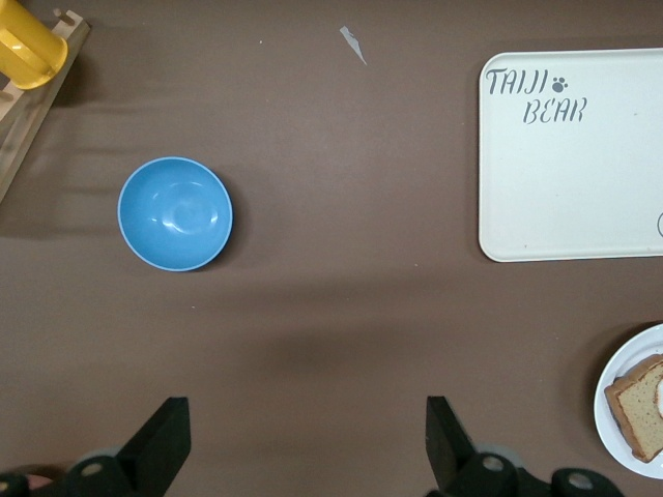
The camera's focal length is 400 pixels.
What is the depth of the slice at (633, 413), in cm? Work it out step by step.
Physical size ≈ 12.1 cm
Opposite edges: (633, 367), (633, 456)
Apparent size = 456 - 367 = 89 px
Depth = focal length * physical size / apparent size = 400 * 12.1 / 89 = 54.4 cm
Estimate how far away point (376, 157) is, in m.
0.516
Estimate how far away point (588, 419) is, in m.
0.564
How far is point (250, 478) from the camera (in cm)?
56.2
